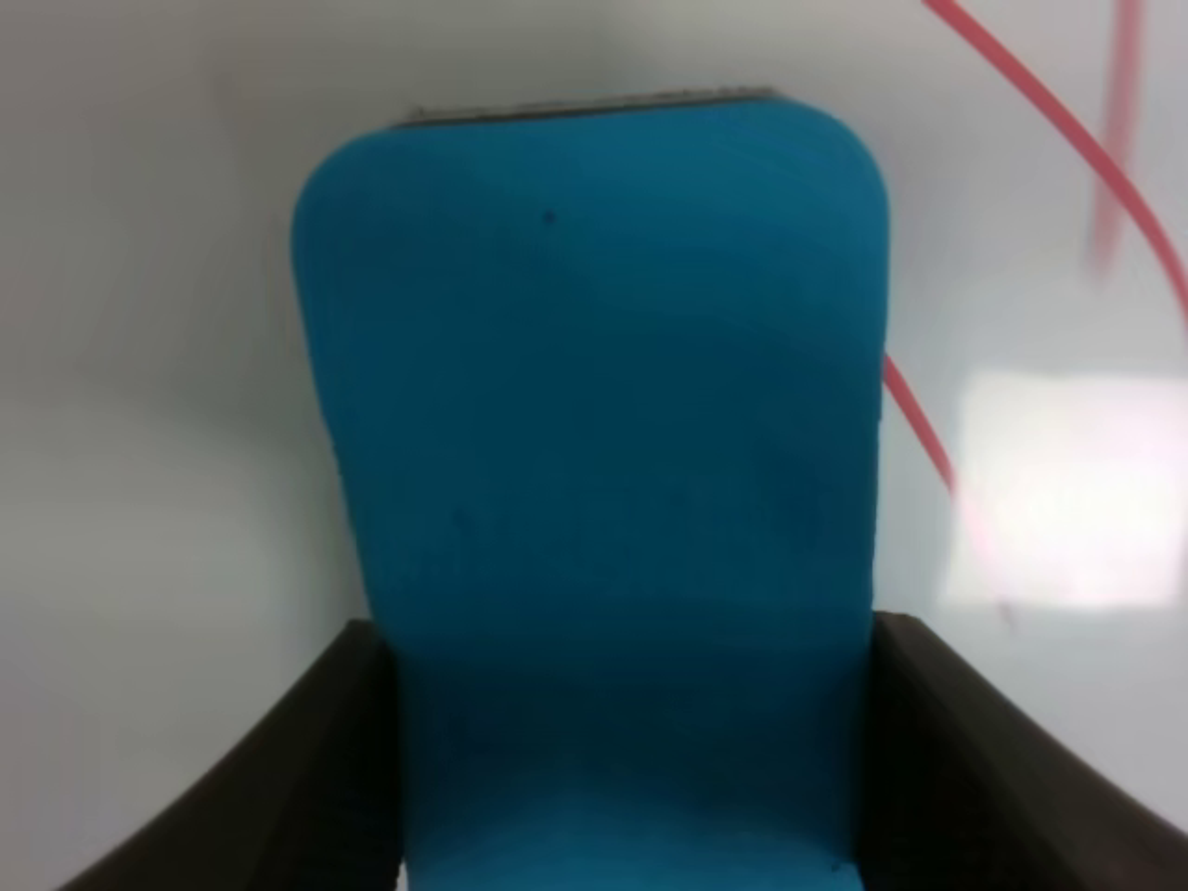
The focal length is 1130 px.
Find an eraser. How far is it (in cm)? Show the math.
Pixel: (604, 483)
Edges: (346, 493), (877, 493)
Apparent size = 877 - 346 = 531 px
Real size ≈ 5.3 cm
Distance from the camera = focal length * real size / apparent size = 1130 * 5.3 / 531 = 11.3 cm
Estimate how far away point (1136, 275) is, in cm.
16.3
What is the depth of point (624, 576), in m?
0.114
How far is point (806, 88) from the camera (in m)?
0.158
